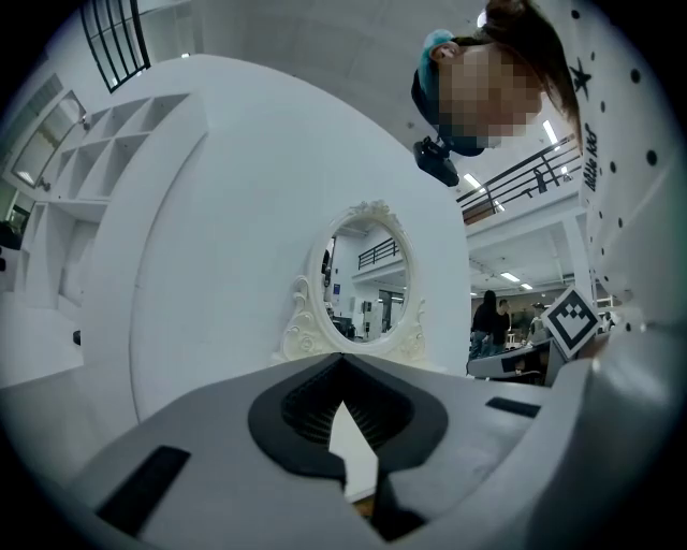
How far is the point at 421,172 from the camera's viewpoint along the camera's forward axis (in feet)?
3.374

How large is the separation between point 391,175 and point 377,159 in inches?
5.35

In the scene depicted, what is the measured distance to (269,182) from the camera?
0.620m

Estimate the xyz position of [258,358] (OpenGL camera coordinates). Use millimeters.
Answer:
(-307, -300, -511)

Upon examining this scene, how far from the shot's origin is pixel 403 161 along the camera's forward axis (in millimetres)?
969

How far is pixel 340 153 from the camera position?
2.559 ft

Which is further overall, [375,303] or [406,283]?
[406,283]

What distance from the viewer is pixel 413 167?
1.004m

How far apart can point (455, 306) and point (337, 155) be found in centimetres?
115.4

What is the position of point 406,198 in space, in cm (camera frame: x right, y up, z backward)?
(38.4, 47.0, -89.6)

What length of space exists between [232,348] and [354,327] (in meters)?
0.475

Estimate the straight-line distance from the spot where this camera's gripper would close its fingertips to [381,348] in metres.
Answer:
0.613

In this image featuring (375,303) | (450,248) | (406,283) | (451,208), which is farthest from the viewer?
(451,208)

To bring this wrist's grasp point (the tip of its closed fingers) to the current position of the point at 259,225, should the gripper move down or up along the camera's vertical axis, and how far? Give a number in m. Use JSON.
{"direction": "up", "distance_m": 0.252}

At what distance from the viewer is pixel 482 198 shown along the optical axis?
2.525m

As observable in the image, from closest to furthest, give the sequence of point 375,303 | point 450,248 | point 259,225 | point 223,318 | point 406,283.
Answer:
1. point 223,318
2. point 259,225
3. point 375,303
4. point 406,283
5. point 450,248

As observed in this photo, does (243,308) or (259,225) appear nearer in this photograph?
(243,308)

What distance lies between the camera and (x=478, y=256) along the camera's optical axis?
304.5 cm

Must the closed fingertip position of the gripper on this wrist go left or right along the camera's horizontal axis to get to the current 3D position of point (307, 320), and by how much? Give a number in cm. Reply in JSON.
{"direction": "left", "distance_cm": 13.4}

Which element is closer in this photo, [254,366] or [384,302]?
[254,366]

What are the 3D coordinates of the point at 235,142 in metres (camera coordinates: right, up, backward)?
(-0.533, 0.662, -0.582)

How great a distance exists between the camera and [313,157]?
2.349 feet

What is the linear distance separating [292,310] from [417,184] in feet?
3.604

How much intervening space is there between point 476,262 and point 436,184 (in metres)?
3.564

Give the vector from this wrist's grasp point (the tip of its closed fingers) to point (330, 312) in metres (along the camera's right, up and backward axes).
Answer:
(-0.058, -0.088, -0.506)

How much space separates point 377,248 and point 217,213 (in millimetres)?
714

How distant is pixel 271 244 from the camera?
0.589 meters
